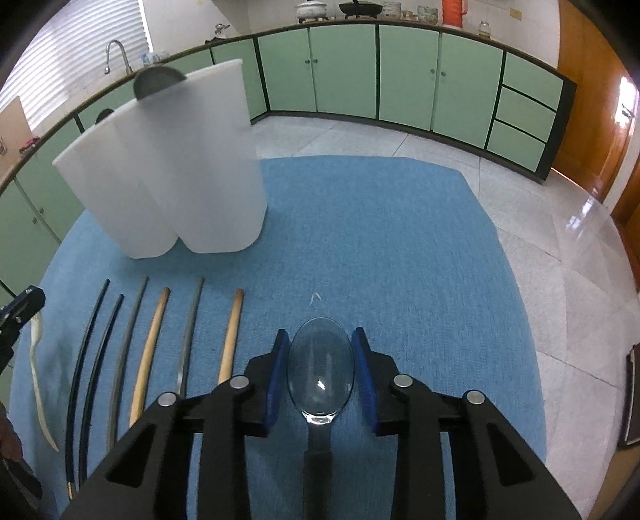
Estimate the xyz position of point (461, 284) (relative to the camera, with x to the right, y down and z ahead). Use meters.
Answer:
(0.091, 0.008, 0.141)

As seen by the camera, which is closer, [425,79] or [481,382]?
[481,382]

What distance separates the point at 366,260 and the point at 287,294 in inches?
2.17

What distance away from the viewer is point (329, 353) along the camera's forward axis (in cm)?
11.3

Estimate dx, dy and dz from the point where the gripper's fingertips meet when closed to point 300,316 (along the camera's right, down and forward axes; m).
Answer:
(-0.012, -0.011, 0.009)

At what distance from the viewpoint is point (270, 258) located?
16.5 cm

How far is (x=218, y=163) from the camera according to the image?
0.368ft

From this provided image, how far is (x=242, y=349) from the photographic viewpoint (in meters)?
0.129

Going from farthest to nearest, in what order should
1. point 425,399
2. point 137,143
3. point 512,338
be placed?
point 512,338 > point 137,143 > point 425,399

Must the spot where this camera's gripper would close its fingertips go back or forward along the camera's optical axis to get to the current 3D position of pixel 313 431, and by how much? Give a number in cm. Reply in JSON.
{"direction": "back", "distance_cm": 3.1}

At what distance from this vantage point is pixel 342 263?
0.158m

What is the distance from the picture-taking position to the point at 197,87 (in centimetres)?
7.4

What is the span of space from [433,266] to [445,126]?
1.521m

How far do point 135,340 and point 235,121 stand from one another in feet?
0.517

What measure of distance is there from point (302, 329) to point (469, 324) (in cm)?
9.8

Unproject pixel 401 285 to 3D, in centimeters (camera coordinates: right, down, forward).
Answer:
(5.0, 0.8, 14.5)

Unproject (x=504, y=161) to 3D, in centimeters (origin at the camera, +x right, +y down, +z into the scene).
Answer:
(114.9, -69.1, 109.0)

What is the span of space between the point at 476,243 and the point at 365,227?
0.292ft

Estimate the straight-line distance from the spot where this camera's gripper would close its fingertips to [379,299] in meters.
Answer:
0.041

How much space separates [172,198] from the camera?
0.400 ft

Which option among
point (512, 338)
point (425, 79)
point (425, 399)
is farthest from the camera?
point (425, 79)

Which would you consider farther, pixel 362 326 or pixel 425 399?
pixel 362 326

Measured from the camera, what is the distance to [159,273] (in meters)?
0.167

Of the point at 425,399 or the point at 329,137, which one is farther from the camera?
the point at 329,137

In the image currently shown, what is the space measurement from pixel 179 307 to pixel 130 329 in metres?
0.048

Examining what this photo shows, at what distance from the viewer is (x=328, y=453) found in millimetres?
92

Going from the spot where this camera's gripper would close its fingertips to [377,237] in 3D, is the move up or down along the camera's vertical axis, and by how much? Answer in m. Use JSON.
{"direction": "up", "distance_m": 0.061}
